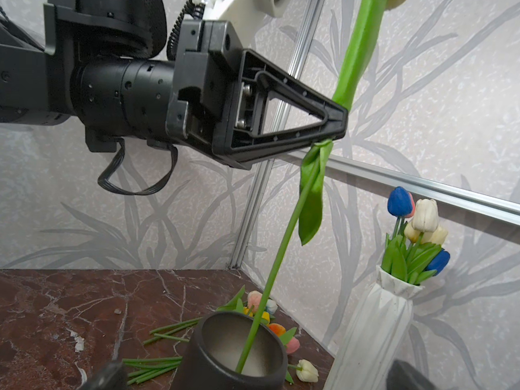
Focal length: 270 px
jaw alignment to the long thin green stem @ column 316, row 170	right 1.8 inches, up 1.3 inches
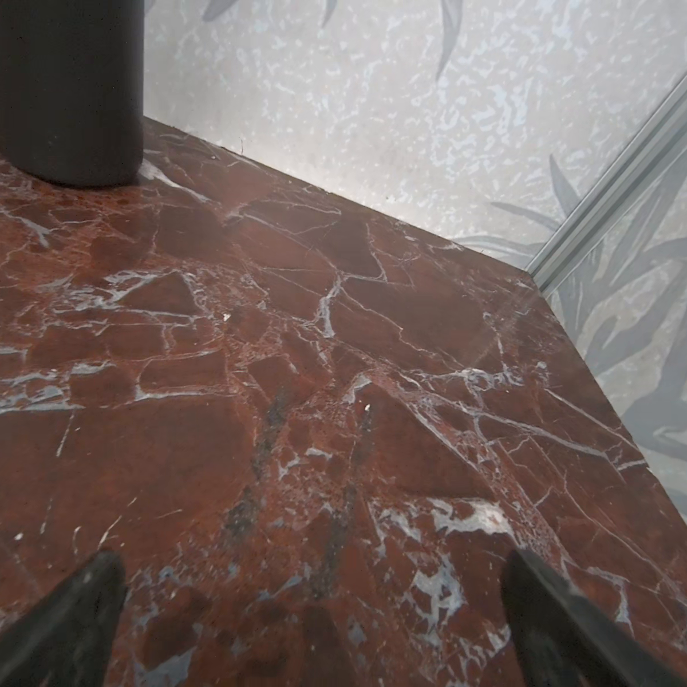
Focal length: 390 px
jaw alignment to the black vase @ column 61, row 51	left 5.6 inches, up 5.2 inches
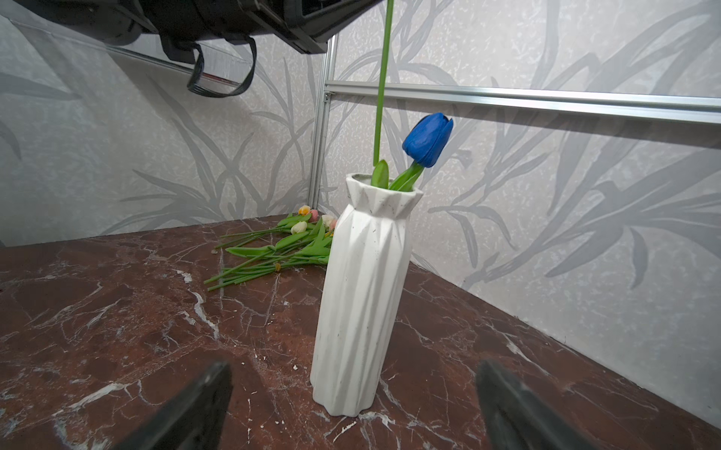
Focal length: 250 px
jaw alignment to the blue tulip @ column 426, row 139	right 2.6 inches, up 2.1 inches
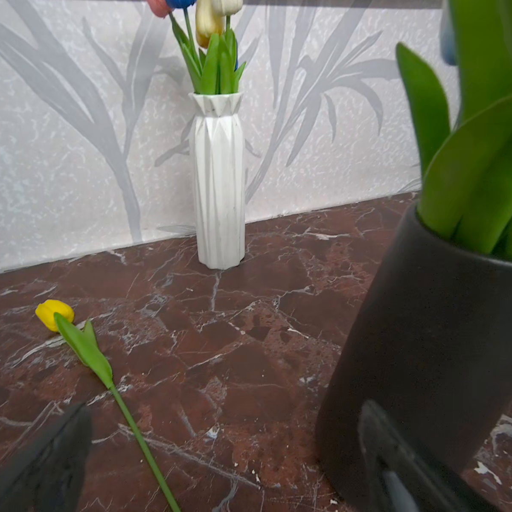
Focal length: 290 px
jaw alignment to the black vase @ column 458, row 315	right 4.1 inches, up 0.4 inches
